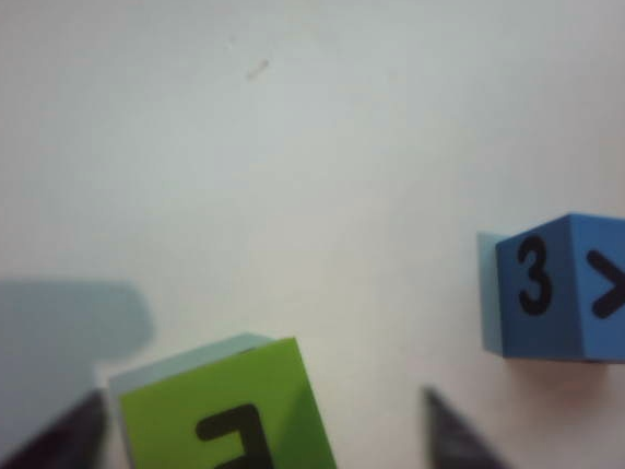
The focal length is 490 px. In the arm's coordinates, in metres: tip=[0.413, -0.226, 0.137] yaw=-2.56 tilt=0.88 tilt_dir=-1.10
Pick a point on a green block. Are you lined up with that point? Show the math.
Green block: pixel (242, 411)
Spot straight below the gripper: (251, 403)
Offset right in the image ≈ -0.002 m
Offset up in the image ≈ -0.002 m
Image right, in the arm's axes = (cos(yaw), sin(yaw)) = (cos(-2.56), sin(-2.56)) = (-0.836, -0.549)
Image up, in the arm's axes = (-sin(yaw), cos(yaw)) = (0.549, -0.836)
Move = offset right × image right + offset up × image up = -0.002 × (-0.836, -0.549) + (-0.002) × (0.549, -0.836) = (0.001, 0.003) m
Goal = tip + move = (0.413, -0.226) + (0.001, 0.003) = (0.414, -0.223) m
Length of the move = √(0.001² + 0.003²) = 0.003 m
Lined up (within 0.02 m)? 0.003 < 0.02, so yes
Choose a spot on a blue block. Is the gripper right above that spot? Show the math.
Blue block: pixel (575, 274)
Spot straight below the gripper: (251, 403)
Offset right in the image ≈ 0.109 m
Offset up in the image ≈ 0.044 m
Image right, in the arm's axes = (cos(yaw), sin(yaw)) = (cos(-2.56), sin(-2.56)) = (-0.836, -0.549)
Image up, in the arm's axes = (-sin(yaw), cos(yaw)) = (0.549, -0.836)
Move = offset right × image right + offset up × image up = 0.109 × (-0.836, -0.549) + 0.044 × (0.549, -0.836) = (-0.067, -0.097) m
Goal = tip + move = (0.413, -0.226) + (-0.067, -0.097) = (0.346, -0.323) m
Length of the move = √((-0.067)² + (-0.097)²) = 0.118 m
Lined up (within 0.02 m)? 0.118 ≥ 0.02, so no
